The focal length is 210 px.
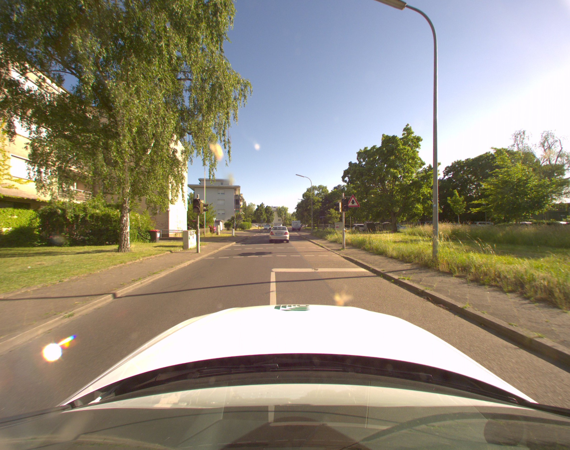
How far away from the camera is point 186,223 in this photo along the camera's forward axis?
112 feet

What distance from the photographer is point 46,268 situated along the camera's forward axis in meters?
6.90

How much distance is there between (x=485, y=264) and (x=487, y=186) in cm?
1576

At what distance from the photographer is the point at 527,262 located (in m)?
5.73

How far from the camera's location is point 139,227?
639 inches

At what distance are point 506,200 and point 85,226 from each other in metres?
29.8

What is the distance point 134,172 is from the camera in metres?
9.38

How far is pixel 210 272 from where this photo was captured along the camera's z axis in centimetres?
712

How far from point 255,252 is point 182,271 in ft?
16.2

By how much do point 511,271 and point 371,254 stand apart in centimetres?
536

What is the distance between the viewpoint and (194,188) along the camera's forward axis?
57.8m

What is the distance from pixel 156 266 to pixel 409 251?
390 inches

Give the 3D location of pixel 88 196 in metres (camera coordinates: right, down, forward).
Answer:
(-8.42, -1.15, 8.95)

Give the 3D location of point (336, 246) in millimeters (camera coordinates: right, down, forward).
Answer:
(3259, 1520, 14635)

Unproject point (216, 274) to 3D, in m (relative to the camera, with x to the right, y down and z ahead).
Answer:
(-2.30, 1.60, 6.75)

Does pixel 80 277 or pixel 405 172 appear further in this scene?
pixel 405 172

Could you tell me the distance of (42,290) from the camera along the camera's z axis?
4.95 m

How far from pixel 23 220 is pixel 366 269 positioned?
2317 centimetres

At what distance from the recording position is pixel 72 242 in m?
14.0

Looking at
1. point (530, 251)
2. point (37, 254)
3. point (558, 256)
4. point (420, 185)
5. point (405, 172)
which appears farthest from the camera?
point (405, 172)

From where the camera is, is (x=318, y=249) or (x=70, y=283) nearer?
(x=70, y=283)

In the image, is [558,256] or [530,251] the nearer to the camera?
[558,256]

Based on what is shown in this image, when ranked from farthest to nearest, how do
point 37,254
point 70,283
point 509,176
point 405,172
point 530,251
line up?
point 405,172, point 509,176, point 37,254, point 530,251, point 70,283
